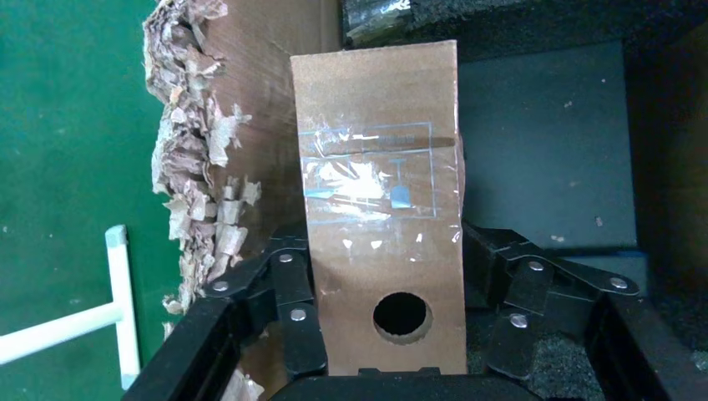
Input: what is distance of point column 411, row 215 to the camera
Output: 12.7cm.
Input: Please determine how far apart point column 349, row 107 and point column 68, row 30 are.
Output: 38.3cm.
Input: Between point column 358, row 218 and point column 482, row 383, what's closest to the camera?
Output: Point column 482, row 383.
